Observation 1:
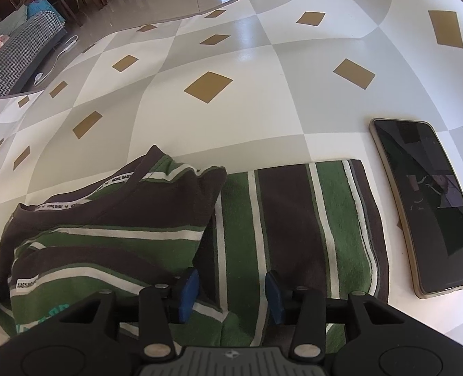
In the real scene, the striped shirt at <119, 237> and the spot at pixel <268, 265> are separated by 10.0 cm, point to point.
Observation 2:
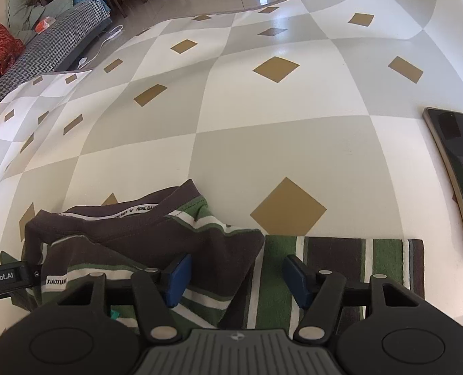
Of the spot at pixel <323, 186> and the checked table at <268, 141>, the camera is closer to the spot at pixel <323, 186>.
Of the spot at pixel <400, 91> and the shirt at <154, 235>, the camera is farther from the spot at pixel <400, 91>.
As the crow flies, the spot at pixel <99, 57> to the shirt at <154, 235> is 162.5 cm.
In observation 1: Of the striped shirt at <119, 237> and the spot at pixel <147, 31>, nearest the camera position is the striped shirt at <119, 237>.
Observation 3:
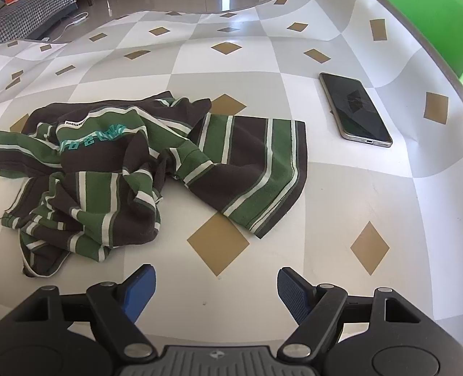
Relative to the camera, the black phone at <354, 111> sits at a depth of 34.3 cm.
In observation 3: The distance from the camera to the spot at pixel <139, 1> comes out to 170.9 cm.
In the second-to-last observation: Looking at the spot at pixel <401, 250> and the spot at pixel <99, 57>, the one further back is the spot at pixel <99, 57>.
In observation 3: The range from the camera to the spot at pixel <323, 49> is 48.9 cm.
